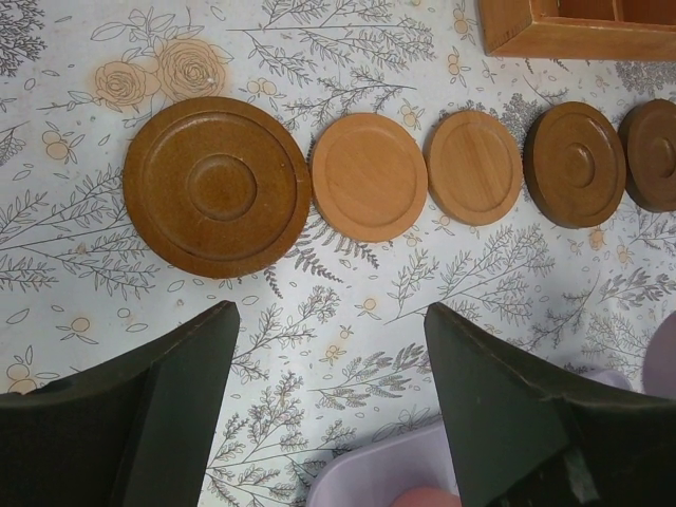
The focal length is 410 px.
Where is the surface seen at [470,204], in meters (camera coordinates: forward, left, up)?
(0.313, -0.099, 0.042)

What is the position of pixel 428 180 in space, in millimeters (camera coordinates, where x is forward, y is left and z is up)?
(304, -65, 59)

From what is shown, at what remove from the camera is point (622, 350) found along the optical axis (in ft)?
1.242

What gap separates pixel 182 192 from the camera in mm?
239

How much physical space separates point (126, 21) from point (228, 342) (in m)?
0.214

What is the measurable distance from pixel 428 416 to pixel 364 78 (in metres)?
0.250

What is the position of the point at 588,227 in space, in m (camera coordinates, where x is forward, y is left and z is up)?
(0.367, -0.223, 0.029)

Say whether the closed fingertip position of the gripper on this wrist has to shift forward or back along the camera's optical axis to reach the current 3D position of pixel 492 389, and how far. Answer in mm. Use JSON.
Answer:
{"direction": "back", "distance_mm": 62}

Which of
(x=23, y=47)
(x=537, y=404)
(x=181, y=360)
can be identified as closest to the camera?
(x=537, y=404)

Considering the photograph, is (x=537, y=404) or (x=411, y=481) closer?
(x=537, y=404)

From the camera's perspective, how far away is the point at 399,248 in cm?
29.8

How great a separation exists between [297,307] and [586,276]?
0.266 m

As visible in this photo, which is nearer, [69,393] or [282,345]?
[69,393]

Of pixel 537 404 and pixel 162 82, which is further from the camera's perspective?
pixel 162 82

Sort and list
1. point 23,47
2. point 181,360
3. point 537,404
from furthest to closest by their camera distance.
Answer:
1. point 23,47
2. point 181,360
3. point 537,404

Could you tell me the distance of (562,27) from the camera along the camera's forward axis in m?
0.299

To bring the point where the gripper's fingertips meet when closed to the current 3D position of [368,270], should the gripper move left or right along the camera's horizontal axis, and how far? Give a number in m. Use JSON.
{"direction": "right", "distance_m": 0.023}

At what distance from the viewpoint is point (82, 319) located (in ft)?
0.742

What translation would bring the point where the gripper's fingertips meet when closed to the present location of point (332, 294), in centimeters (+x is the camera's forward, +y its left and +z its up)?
(12.9, 0.2, -0.5)

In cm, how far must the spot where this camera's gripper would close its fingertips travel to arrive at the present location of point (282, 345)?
12.7

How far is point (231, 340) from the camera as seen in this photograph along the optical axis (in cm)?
14.1

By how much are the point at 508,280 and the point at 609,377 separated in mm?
140

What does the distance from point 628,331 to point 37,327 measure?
465 mm

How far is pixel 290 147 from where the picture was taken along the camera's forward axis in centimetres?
25.9

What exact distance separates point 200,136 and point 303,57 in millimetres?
92

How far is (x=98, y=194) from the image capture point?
0.230m

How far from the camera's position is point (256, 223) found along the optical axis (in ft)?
0.830
